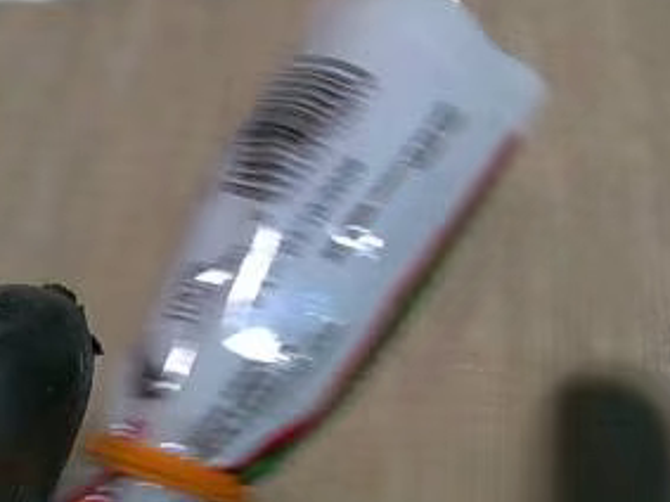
Please identify which of the spot at (x=654, y=451) and the spot at (x=67, y=266) is nearest the camera. Tell me briefly. -> It looks like the spot at (x=654, y=451) is nearer.
Please identify which of the spot at (x=408, y=185) and the spot at (x=197, y=17) is nearest the camera. Tell me briefly. -> It looks like the spot at (x=408, y=185) is nearer.
Find the depth of the spot at (x=140, y=408). Tell me briefly. -> Looks like 12.8 centimetres.
